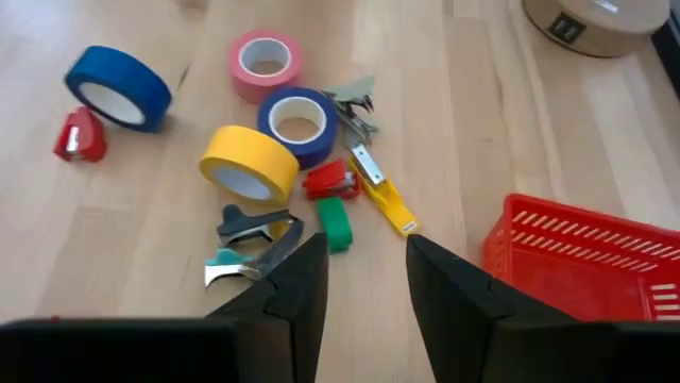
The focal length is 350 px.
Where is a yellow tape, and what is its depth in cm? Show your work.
Pixel: (249, 165)
Endpoints: (209, 145), (292, 183)
Size in the image = √((292 − 209)² + (183 − 145)²) = 91 px
Actual size ≈ 5.6 cm
Distance from the camera = focal length × actual size ÷ size in the image = 350 × 5.6 ÷ 91 = 21.5 cm
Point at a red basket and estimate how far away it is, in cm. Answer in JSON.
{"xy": [591, 261], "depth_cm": 25.5}
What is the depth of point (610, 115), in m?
0.327
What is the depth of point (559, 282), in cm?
25.2
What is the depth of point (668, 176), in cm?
30.4
